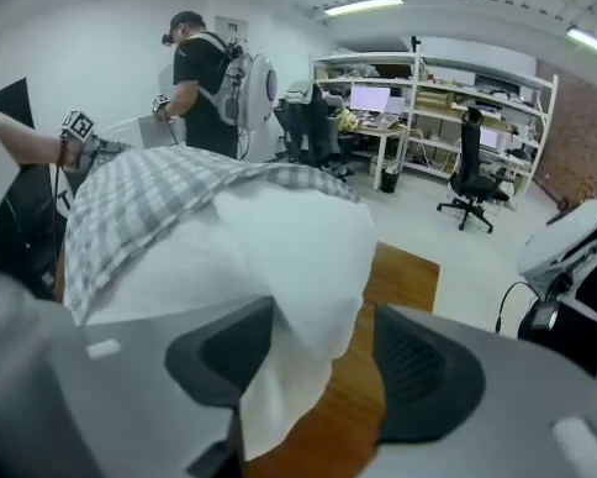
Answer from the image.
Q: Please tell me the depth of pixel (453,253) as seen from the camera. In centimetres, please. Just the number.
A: 121.6
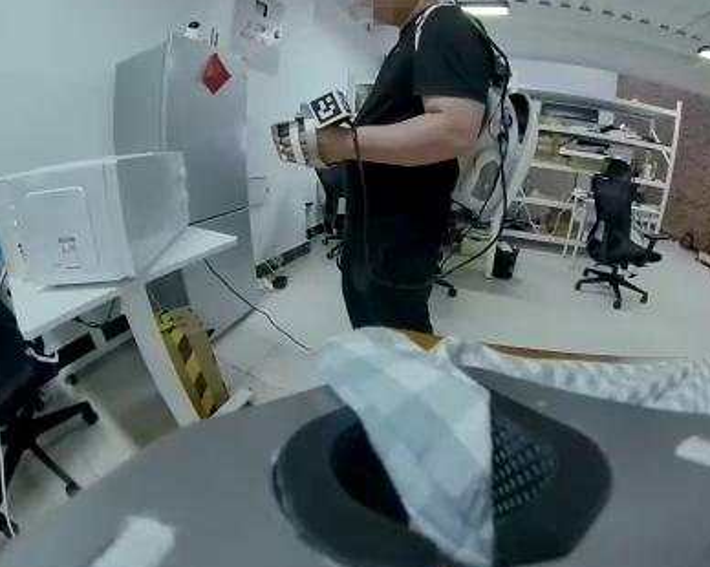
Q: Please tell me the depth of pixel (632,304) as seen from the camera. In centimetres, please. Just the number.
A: 150.3
